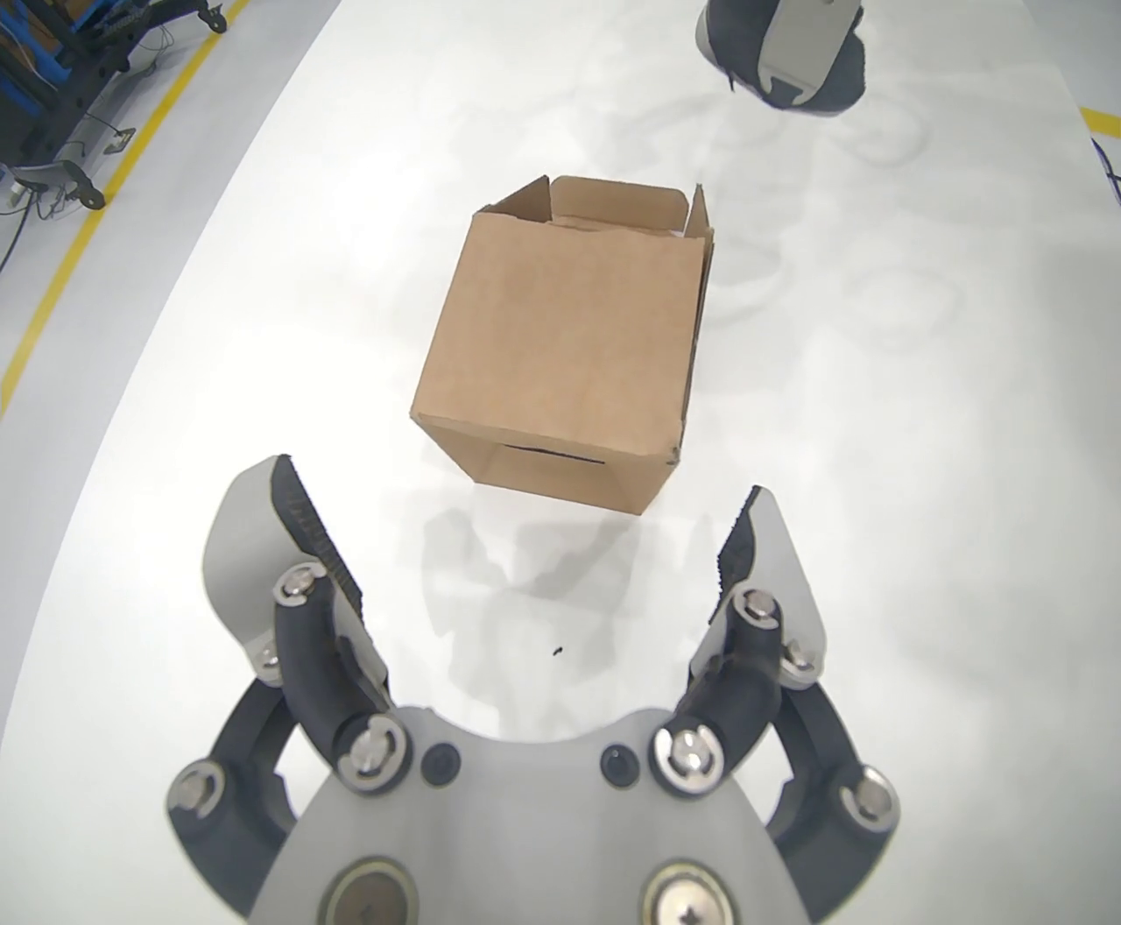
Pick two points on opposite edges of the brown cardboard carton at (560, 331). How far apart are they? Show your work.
True size: about 8.0 cm
Edge pixels: (442, 311), (693, 354)
Apparent size = sqrt((693 - 442)^2 + (354 - 311)^2) = 255 px
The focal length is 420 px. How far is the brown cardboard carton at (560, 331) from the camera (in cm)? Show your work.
Distance = focal length * true size / apparent size = 420 * 8.0 / 255 = 13.2 cm
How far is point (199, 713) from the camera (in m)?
0.18
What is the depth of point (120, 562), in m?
0.21
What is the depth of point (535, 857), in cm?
4.9
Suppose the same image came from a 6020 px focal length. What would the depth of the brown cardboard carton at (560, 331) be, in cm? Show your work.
Distance = focal length * true size / apparent size = 6020 * 8.0 / 255 = 188.9 cm
